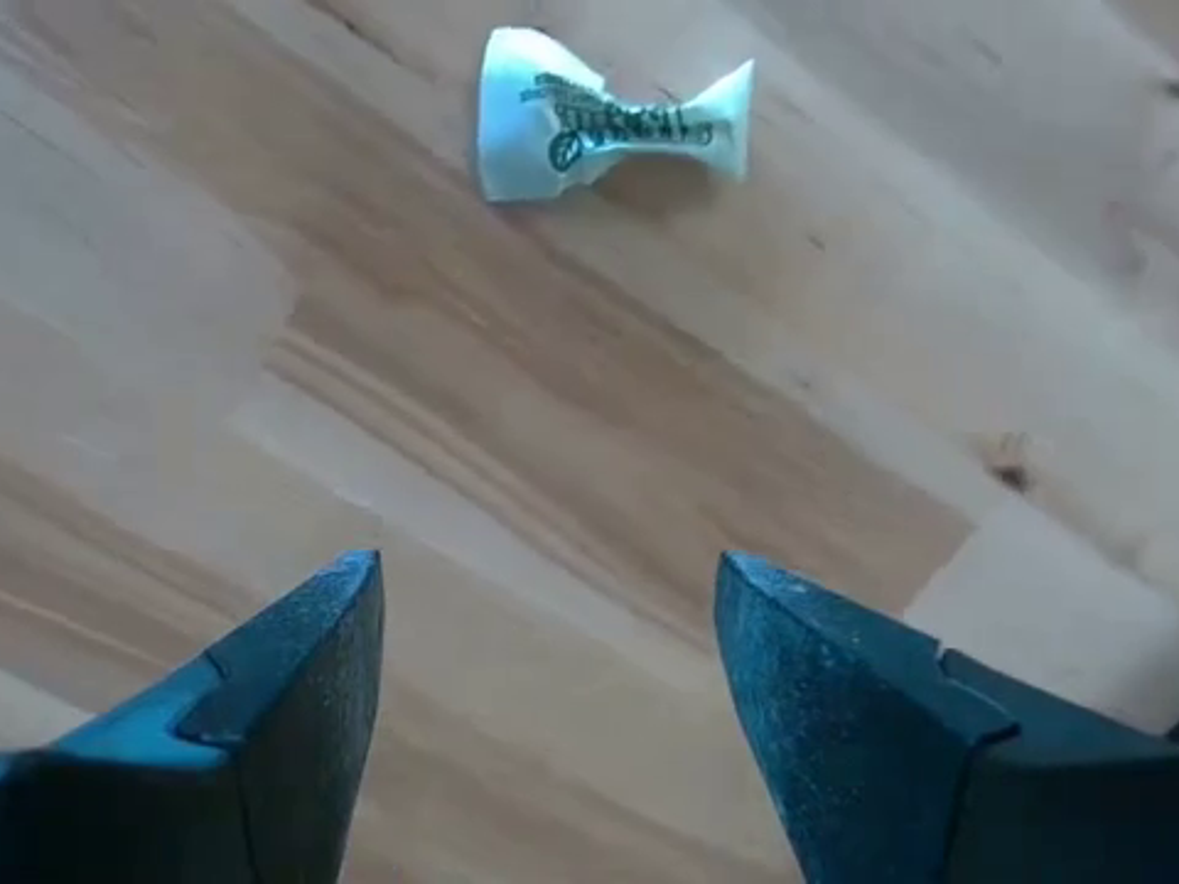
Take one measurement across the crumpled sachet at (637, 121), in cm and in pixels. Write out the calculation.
Real size: about 5.5 cm
Edge pixels: (478, 113), (748, 127)
Apparent size = sqrt((748 - 478)^2 + (127 - 113)^2) = 270 px
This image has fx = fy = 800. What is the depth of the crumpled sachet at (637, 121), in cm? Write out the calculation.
Distance from the camera = focal length * real size / apparent size = 800 * 5.5 / 270 = 16.3 cm
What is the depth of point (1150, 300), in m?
0.186
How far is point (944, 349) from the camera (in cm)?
18.7
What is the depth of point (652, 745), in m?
0.217
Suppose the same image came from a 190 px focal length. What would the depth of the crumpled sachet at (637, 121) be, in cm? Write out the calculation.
Distance from the camera = focal length * real size / apparent size = 190 * 5.5 / 270 = 3.9 cm
